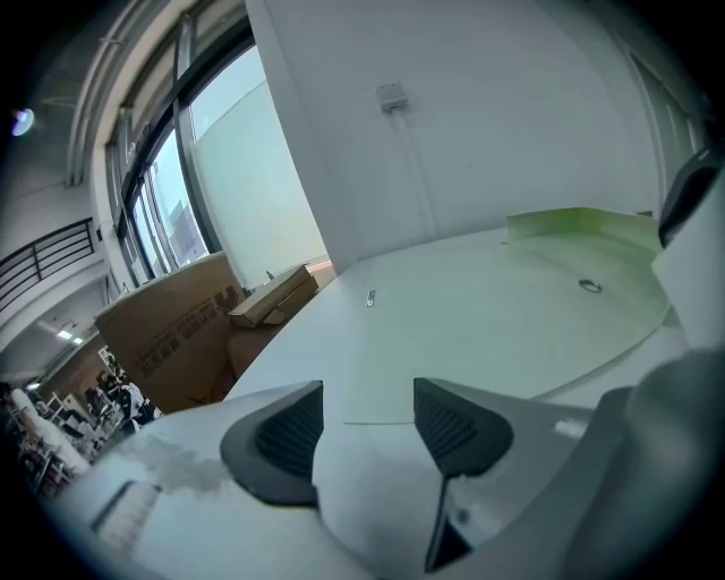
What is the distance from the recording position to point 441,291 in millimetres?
186

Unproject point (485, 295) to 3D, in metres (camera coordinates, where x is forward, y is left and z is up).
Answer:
(0.152, -0.117, -0.002)

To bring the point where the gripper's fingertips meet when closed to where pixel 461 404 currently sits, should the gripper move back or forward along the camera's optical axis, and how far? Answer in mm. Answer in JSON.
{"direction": "back", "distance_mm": 56}

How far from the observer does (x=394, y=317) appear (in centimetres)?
17.2

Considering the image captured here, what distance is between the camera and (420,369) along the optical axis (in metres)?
0.12

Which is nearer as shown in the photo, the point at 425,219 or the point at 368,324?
the point at 368,324

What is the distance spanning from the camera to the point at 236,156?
747 mm

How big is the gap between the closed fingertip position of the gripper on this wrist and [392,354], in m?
0.03

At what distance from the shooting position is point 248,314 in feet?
1.31

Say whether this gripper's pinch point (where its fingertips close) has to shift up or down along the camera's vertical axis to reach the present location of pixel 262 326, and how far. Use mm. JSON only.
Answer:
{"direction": "down", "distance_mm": 44}

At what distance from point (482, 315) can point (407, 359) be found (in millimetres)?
78

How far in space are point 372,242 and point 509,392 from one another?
0.55 meters

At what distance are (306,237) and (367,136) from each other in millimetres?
631

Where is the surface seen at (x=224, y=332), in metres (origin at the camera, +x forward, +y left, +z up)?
(0.493, 0.506, -0.139)

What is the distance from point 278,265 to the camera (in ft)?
3.44

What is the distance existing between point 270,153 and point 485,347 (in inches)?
47.97

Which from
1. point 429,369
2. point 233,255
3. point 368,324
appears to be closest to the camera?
point 429,369

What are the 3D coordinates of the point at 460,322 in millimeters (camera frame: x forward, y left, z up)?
(139, -81, -26)

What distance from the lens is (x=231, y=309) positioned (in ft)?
1.76

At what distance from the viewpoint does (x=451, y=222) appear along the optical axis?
51.3 centimetres

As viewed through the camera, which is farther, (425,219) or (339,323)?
(425,219)

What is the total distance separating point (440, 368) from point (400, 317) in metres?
0.07

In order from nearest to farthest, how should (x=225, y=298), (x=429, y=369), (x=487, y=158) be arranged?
(x=429, y=369), (x=487, y=158), (x=225, y=298)

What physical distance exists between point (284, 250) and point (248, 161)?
24.36 inches

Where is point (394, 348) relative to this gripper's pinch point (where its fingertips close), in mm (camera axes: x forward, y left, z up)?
(32, -15, 6)

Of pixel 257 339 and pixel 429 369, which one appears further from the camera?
pixel 257 339

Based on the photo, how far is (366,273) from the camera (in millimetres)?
454
